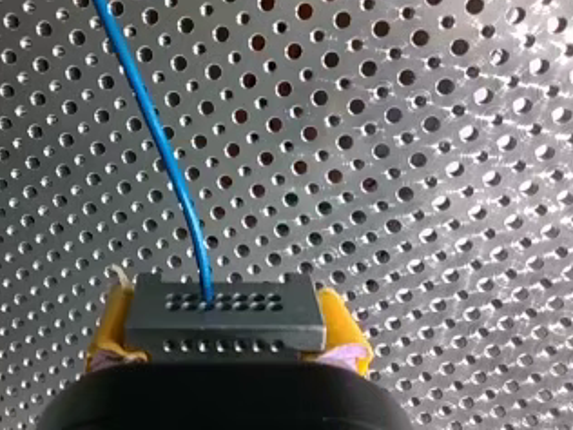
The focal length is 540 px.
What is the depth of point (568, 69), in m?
0.27
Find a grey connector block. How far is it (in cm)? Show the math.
Pixel: (260, 323)
Edge pixels: (127, 318), (321, 318)
Size in pixels = 321 − 127 = 194 px
Real size ≈ 4.0 cm
Depth = focal length × real size / size in pixels = 540 × 4.0 / 194 = 11.1 cm
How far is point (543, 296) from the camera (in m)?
0.31
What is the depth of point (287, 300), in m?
0.12
